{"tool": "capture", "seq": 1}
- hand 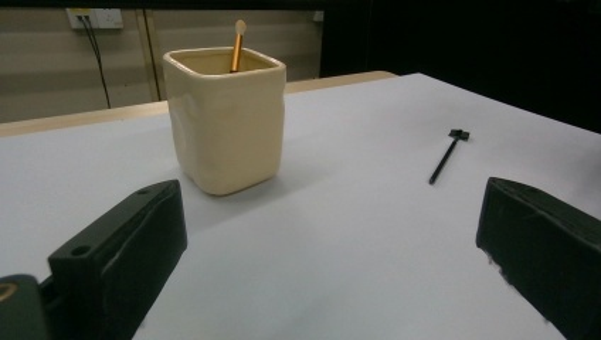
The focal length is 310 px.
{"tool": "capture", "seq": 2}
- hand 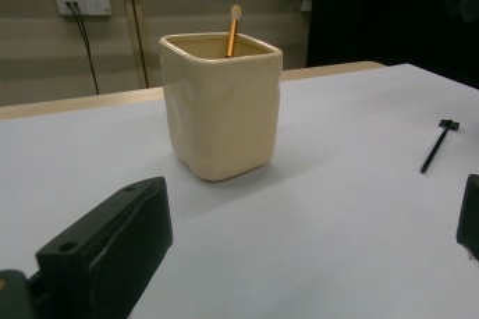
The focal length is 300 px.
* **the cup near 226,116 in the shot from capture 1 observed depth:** 231 mm
